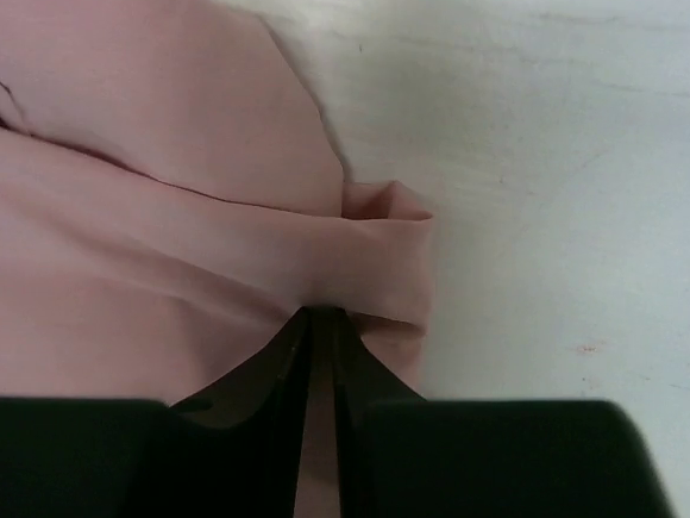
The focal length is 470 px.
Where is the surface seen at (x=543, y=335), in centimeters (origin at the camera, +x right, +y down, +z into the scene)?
(6.8, 2.6, 15.9)

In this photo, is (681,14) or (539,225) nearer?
(681,14)

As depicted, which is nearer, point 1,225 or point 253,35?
point 253,35

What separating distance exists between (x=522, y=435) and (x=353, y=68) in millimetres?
111

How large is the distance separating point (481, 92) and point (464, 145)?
0.015 metres

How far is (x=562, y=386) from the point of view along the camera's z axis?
0.170 metres

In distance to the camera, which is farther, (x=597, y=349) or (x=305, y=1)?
(x=597, y=349)

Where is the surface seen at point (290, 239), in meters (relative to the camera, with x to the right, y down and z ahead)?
(-0.016, -0.006, 0.136)

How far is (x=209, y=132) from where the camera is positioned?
131mm

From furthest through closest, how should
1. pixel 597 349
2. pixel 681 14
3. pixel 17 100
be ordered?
pixel 597 349 > pixel 17 100 > pixel 681 14

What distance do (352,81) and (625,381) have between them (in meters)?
0.140

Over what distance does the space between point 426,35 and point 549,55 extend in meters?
0.031

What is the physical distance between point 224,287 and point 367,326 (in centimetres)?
4.8

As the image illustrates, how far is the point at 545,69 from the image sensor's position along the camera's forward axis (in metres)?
0.117

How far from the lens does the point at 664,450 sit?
0.591ft

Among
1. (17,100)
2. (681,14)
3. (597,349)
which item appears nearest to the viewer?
(681,14)

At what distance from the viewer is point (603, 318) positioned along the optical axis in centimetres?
15.3

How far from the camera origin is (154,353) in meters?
0.169

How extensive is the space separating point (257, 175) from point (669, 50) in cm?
10.9

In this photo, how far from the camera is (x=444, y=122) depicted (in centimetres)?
12.7

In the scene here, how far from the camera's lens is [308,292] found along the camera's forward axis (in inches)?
5.71

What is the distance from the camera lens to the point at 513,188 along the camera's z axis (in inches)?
5.27

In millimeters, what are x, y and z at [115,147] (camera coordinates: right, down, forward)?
(-68, -33, 137)
